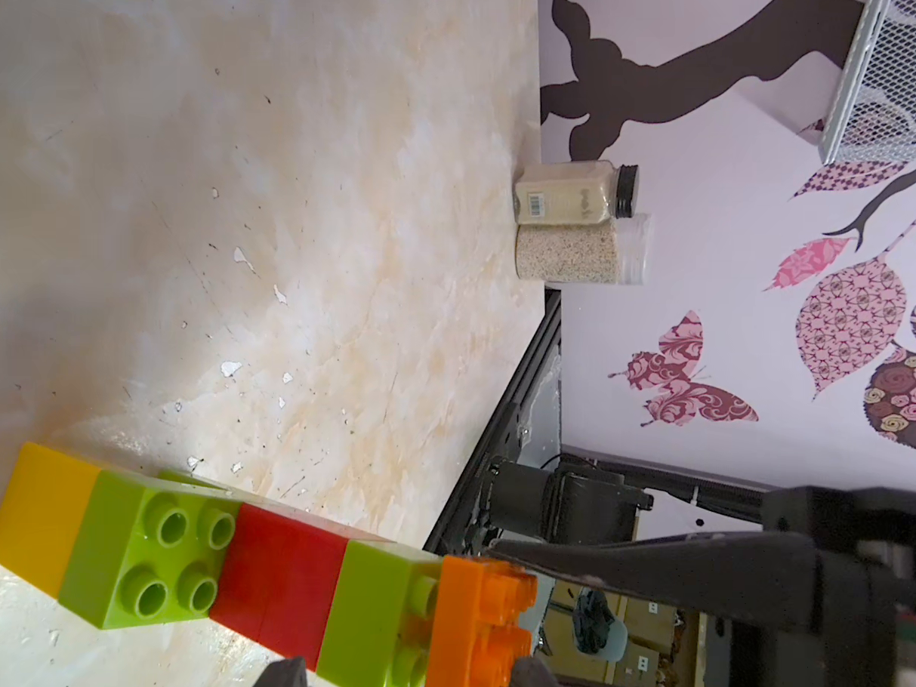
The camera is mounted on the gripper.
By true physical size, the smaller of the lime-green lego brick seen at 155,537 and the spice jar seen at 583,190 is the lime-green lego brick.
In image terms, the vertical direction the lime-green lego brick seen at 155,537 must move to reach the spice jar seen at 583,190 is up.
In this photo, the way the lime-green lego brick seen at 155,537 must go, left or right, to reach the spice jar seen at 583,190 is right.
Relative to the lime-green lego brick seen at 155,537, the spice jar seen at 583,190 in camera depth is farther.
